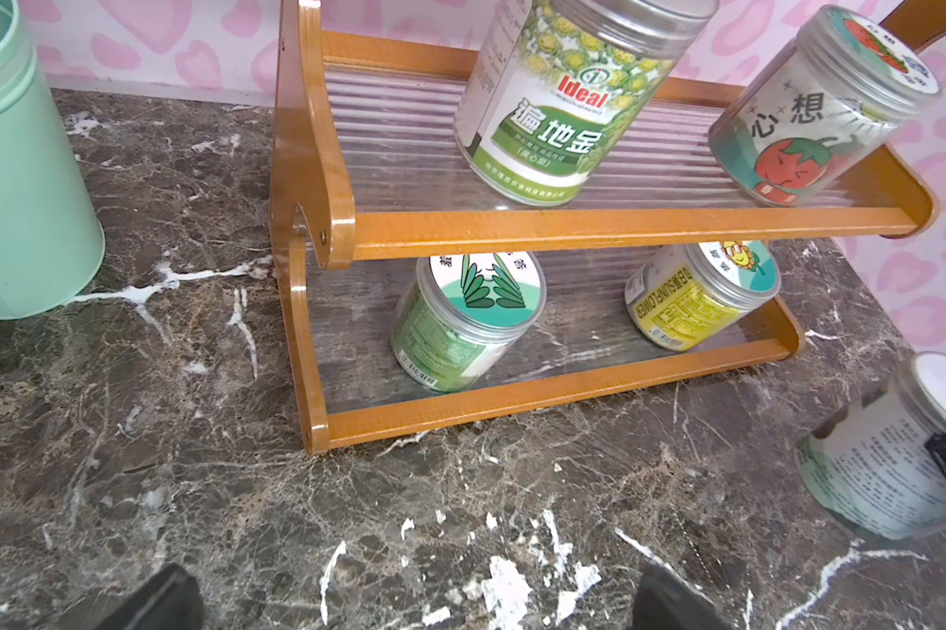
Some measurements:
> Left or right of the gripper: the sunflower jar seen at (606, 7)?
right
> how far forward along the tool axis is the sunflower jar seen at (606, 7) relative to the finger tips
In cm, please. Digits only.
15
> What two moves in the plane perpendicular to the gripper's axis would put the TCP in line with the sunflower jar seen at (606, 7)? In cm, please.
7 right / 11 up
